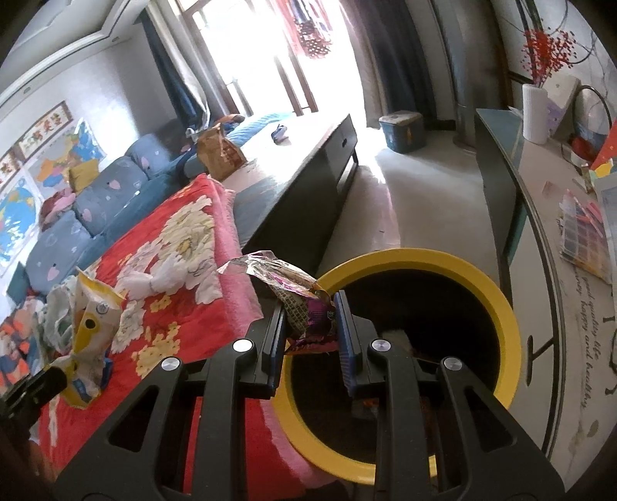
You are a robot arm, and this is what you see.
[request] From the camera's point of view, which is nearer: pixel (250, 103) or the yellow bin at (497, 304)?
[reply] Between the yellow bin at (497, 304) and pixel (250, 103), the nearer to the camera turns out to be the yellow bin at (497, 304).
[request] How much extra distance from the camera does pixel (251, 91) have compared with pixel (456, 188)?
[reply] Relative to pixel (456, 188), pixel (251, 91) is further back by 1.18 m.
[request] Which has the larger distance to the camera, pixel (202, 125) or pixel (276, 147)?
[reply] Measured from the camera, the farther of pixel (202, 125) and pixel (276, 147) is pixel (202, 125).
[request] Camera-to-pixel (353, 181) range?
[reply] From the lens, pixel (353, 181) is about 1.46 m away.
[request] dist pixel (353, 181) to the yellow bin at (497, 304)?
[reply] The actual distance between pixel (353, 181) and the yellow bin at (497, 304) is close to 1.36 m.
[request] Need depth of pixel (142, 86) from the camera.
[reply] Pixel (142, 86) appears at a camera distance of 2.17 m.
